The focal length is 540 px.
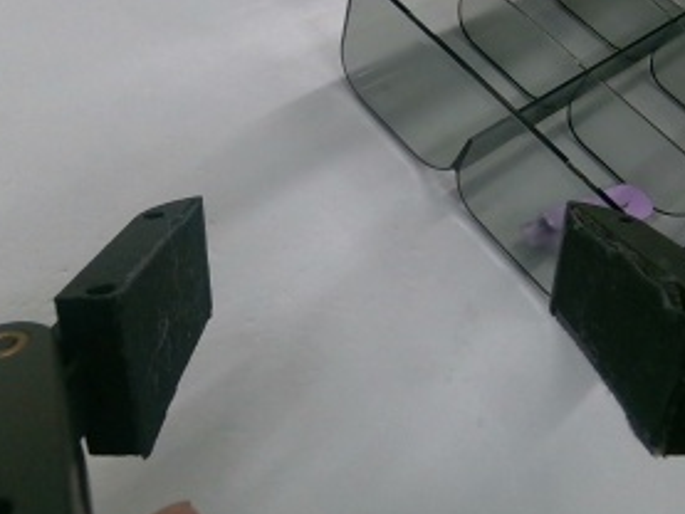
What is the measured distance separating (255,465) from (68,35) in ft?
0.517

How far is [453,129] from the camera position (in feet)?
0.528

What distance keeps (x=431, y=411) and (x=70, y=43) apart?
0.556 feet

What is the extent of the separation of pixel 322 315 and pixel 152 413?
0.078 meters

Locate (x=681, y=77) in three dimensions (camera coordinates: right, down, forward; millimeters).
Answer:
(144, -76, 224)

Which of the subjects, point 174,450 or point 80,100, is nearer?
point 174,450

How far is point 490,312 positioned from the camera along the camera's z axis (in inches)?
6.37

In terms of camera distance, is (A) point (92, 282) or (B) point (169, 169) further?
(B) point (169, 169)

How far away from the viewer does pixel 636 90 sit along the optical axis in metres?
0.214

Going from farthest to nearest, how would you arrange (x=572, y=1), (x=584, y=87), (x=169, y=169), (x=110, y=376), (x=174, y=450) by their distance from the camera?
(x=572, y=1) > (x=584, y=87) > (x=169, y=169) > (x=174, y=450) > (x=110, y=376)

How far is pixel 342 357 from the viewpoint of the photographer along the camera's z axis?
14.8 cm

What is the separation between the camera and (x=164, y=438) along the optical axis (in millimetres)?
131

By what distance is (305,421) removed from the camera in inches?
5.44

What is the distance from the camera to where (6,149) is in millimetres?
161

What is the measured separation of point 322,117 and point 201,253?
9.9cm

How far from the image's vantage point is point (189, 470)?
0.422 feet

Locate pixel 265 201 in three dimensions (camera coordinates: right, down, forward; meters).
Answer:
(-0.024, -0.017, 0.167)

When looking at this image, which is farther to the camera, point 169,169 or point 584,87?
point 584,87

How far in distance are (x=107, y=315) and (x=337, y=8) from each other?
0.603 ft

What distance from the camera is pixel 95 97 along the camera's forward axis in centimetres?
17.5

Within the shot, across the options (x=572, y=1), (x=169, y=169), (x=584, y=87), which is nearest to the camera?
(x=169, y=169)

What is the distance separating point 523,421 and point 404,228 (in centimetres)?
6.6

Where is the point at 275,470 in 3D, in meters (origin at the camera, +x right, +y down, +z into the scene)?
(-0.016, 0.052, 0.132)
